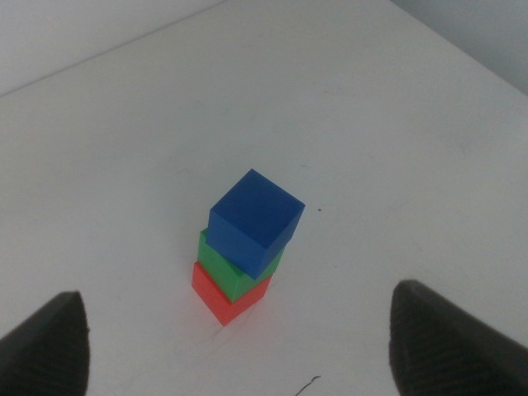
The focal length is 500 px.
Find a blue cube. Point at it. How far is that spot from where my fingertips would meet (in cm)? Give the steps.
Where the fingertips would meet: pixel (243, 327), depth ≈ 11.9 cm
Blue cube: pixel (254, 215), depth ≈ 35.5 cm
Ahead = object depth - fingertip depth = 35.5 - 11.9 = 23.6 cm
Right of the fingertips ≈ 1.6 cm
Down from the fingertips ≈ -1.9 cm
Distance = sqrt(ahead^2 + right^2 + down^2) = sqrt(23.6^2 + 1.6^2 + (-1.9)^2) = 23.7 cm
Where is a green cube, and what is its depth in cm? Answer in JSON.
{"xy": [234, 282], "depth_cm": 39.1}
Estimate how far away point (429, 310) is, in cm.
9.9
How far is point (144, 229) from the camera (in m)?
0.54
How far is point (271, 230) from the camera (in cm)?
34.8
